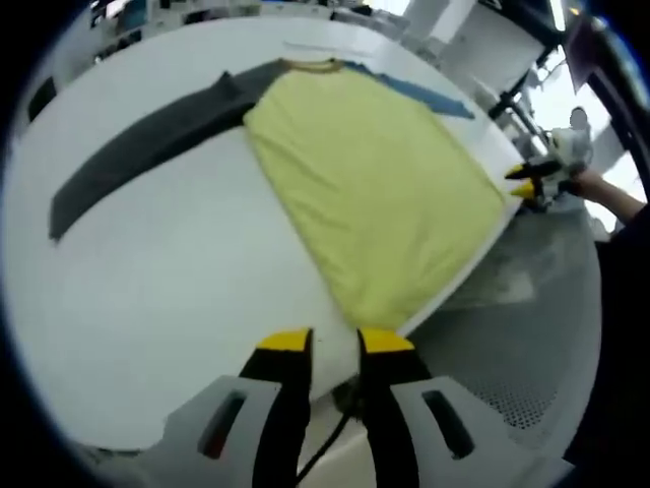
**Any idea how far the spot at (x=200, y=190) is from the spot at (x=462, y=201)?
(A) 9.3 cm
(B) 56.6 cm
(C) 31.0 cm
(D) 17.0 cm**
(C)

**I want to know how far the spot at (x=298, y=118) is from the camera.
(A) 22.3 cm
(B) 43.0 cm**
(A)

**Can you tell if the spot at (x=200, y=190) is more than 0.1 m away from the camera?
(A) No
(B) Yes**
(B)

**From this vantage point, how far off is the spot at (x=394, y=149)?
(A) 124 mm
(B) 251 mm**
(B)

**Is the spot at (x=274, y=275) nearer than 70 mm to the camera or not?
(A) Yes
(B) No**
(B)

